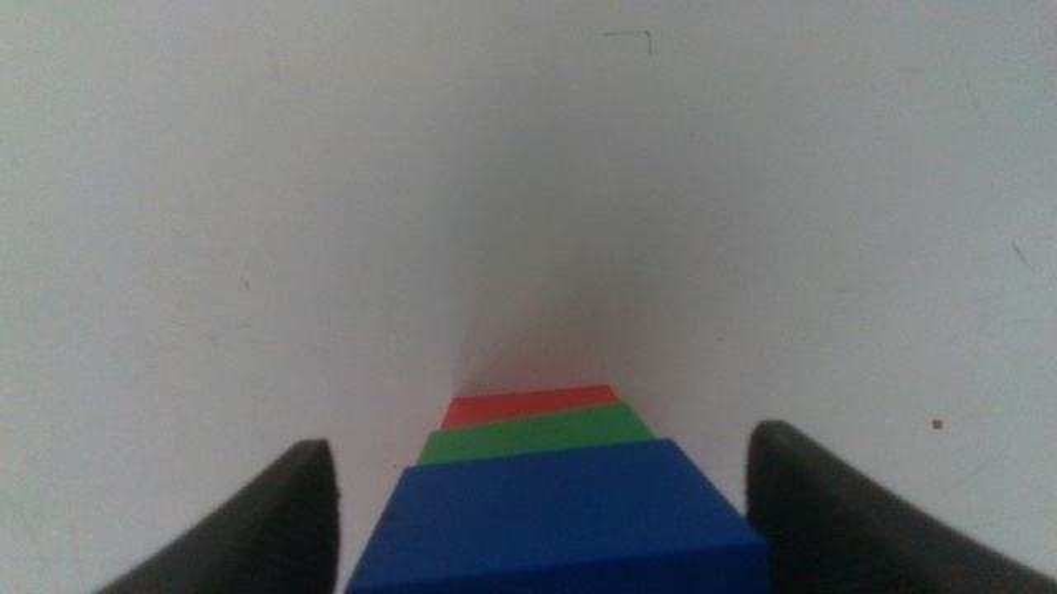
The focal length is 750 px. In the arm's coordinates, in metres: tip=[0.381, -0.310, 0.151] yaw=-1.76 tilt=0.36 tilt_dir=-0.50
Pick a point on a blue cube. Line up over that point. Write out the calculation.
Blue cube: at (552, 525)
Where the gripper would land: (552, 492)
Offset right in the image ≈ 0.000 m
Offset up in the image ≈ -0.004 m
Image right, in the arm's axes = (cos(yaw), sin(yaw)) = (cos(-1.76), sin(-1.76)) = (-0.188, -0.982)
Image up, in the arm's axes = (-sin(yaw), cos(yaw)) = (0.982, -0.188)
Move = offset right · image right + offset up · image up = 0.000 · (-0.188, -0.982) + (-0.004) · (0.982, -0.188) = (-0.004, 0.001) m
Goal = tip + move = (0.381, -0.310) + (-0.004, 0.001) = (0.377, -0.309) m
Distance to move = √((-0.004)² + 0.001²) = 0.004 m
Lined up before moving (within 0.02 m)? 0.004 < 0.02, so yes
